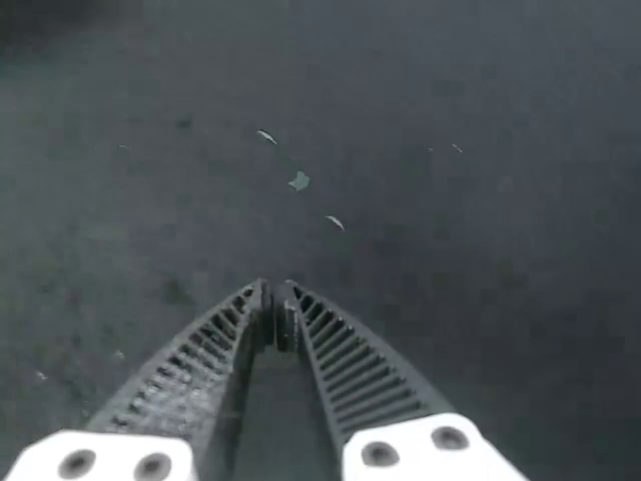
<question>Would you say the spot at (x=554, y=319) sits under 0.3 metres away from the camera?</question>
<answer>Yes</answer>
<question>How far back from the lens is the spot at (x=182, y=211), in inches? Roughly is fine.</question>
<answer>Roughly 10 inches</answer>
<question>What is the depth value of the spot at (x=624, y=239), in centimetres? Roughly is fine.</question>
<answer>Roughly 19 centimetres</answer>
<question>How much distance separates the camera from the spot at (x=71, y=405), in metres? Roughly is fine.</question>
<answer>Roughly 0.21 metres</answer>
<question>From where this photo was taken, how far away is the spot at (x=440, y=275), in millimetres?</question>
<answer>Roughly 203 millimetres</answer>
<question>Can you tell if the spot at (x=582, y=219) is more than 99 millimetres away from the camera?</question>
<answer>Yes</answer>
